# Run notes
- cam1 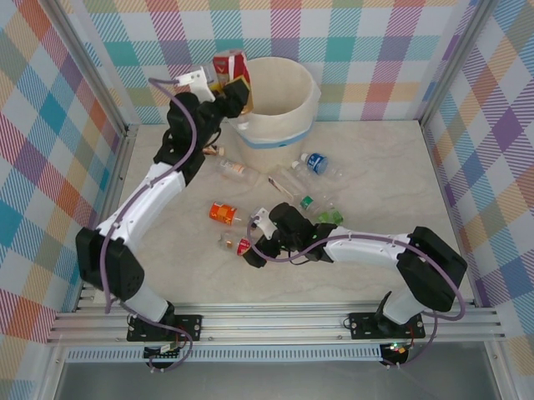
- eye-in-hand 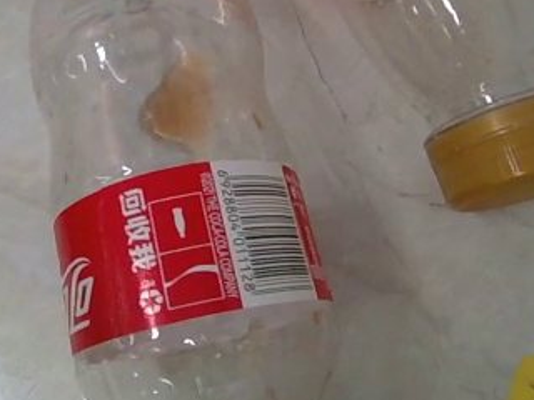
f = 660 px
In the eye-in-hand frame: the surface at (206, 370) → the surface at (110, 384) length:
0.020m.
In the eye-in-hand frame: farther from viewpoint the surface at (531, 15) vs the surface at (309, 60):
The surface at (309, 60).
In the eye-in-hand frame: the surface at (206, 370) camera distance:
0.129m.
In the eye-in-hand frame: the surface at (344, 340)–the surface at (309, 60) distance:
0.085m.
